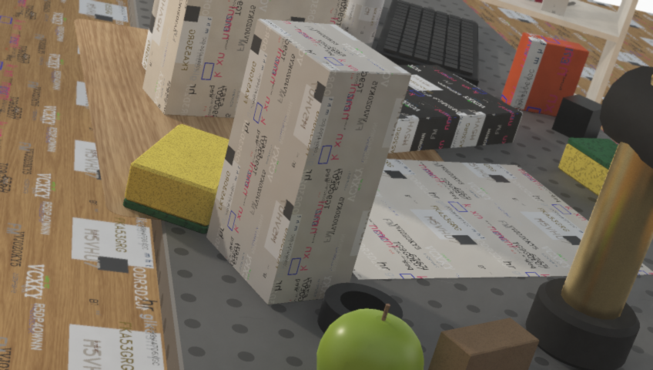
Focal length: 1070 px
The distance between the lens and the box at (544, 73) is 1.2 m.
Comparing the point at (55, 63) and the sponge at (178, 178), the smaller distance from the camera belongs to the sponge at (178, 178).
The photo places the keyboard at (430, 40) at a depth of 1.4 m.
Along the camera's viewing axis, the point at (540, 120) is 1.2 m out.
